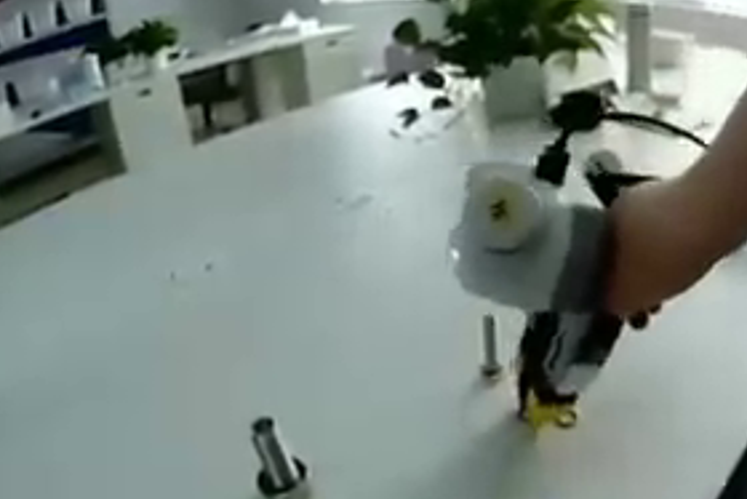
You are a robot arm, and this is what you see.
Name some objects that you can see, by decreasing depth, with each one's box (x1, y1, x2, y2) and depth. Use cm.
- green potted plant: [99, 19, 179, 80], 310.9 cm
- silver metal bolt: [251, 416, 299, 494], 34.2 cm

